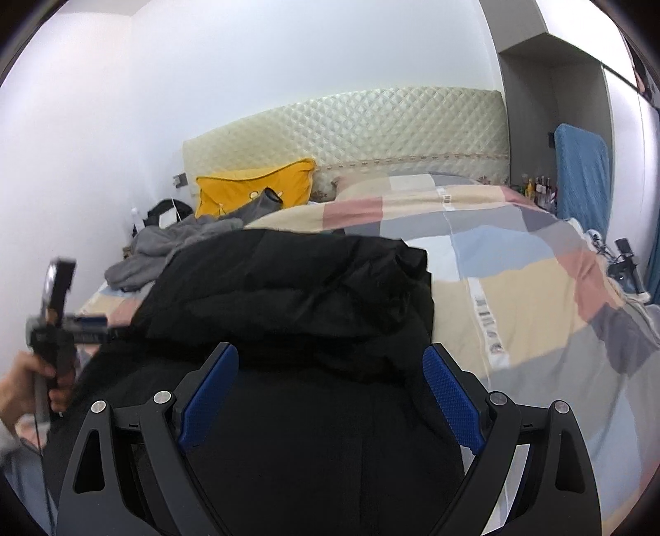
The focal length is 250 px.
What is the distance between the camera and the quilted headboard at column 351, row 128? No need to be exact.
About 101 cm from the camera.
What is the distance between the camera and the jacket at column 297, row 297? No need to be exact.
25 cm or so.
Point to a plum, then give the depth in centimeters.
I don't see any plum in this image.
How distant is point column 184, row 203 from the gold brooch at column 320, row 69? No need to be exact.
I don't see any gold brooch in this image.
